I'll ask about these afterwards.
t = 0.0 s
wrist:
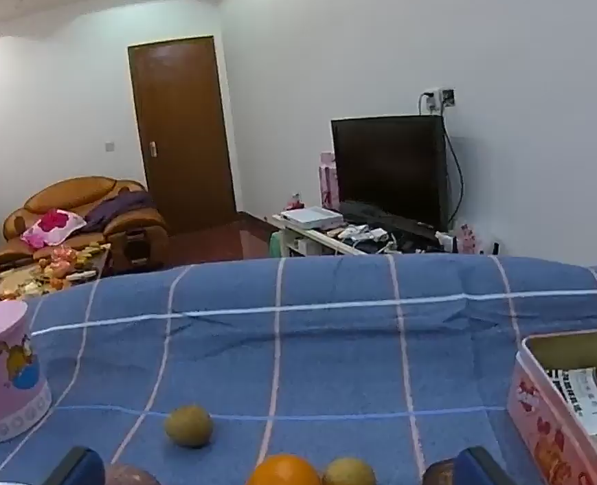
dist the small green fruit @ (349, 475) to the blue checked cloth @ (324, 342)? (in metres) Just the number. 0.13
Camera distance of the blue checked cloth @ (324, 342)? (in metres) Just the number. 0.30
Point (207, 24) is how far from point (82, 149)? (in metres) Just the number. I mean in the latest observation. 1.85
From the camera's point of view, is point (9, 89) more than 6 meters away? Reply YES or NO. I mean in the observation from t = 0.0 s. NO
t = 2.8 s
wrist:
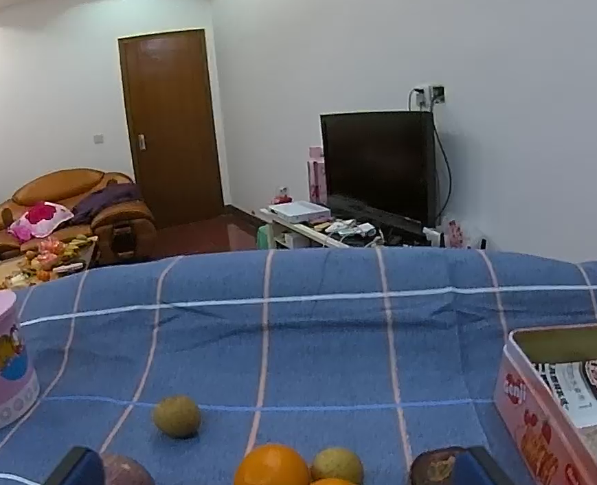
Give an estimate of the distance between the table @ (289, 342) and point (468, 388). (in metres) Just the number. 0.13
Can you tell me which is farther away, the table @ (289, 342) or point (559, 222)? point (559, 222)
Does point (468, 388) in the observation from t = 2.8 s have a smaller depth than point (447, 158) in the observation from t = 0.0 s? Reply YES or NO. YES
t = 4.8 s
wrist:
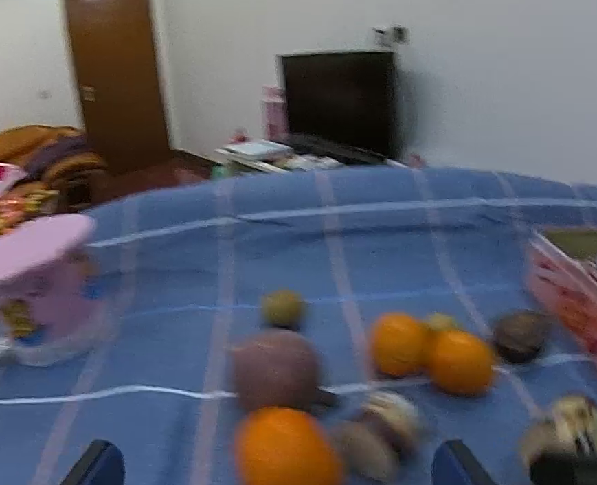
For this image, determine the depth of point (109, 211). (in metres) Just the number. 0.39
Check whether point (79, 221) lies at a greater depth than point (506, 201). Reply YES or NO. NO
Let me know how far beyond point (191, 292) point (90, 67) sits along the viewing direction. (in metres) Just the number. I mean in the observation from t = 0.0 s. 3.31
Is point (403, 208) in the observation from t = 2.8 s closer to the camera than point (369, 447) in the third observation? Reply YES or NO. NO
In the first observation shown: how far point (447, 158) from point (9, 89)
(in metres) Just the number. 4.03
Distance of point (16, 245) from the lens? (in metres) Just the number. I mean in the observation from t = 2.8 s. 2.69
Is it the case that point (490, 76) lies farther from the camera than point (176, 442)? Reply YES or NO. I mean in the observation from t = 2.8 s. YES
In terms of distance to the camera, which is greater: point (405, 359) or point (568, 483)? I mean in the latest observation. point (405, 359)
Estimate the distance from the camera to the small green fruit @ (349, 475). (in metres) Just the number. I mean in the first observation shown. 0.17
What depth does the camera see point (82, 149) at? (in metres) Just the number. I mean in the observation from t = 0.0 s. 3.75
